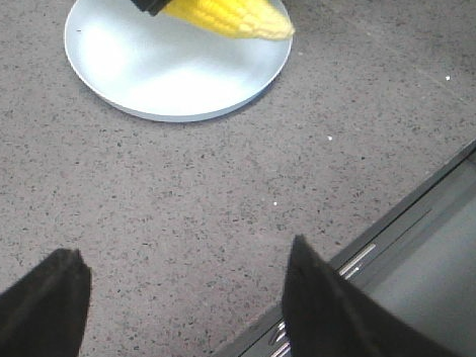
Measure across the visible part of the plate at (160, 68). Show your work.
Physical size ≈ 16.3 cm
Edge pixels: (65, 35), (261, 90)
Size in pixels = √((261 - 65)² + (90 - 35)²) = 204 px
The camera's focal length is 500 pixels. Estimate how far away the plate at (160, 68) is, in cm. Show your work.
Distance = focal length · physical size / size in pixels = 500 · 16.3 / 204 = 40.0 cm
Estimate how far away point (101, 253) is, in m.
0.317
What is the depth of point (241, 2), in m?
0.334
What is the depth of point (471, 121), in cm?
37.4
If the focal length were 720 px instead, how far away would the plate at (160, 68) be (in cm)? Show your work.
Distance = focal length · physical size / size in pixels = 720 · 16.3 / 204 = 57.5 cm
